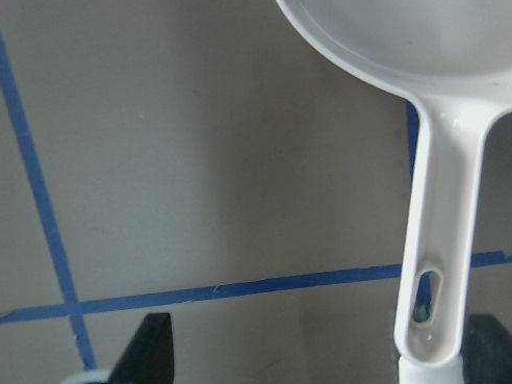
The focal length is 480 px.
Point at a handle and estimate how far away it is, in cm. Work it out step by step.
Position in the image: (455, 126)
Endpoints: (431, 365), (459, 101)
Size in the image = √((459 − 431)² + (365 − 101)²) = 265 px
Physical size ≈ 13.3 cm
Depth = focal length × physical size ÷ size in the image = 480 × 13.3 ÷ 265 = 24.1 cm
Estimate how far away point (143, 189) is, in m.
0.294
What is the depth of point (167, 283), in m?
0.309
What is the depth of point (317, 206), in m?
0.306
